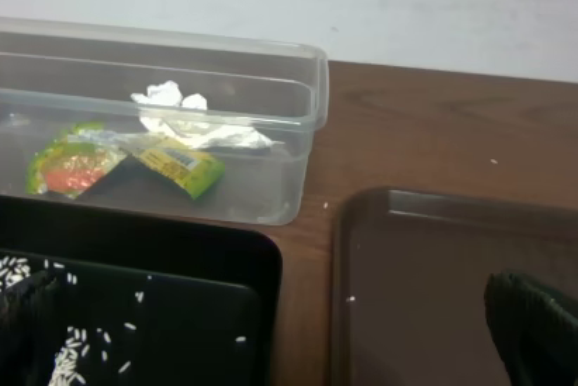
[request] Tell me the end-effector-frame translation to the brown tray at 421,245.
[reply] Right by 10.9 centimeters, down by 14.9 centimeters and forward by 19.3 centimeters.
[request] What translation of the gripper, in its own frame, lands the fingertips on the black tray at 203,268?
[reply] Left by 4.4 centimeters, down by 13.3 centimeters and forward by 15.3 centimeters.
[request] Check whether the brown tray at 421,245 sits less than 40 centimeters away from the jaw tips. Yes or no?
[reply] Yes.
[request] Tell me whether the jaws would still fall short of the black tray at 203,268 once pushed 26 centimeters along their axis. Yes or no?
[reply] No.
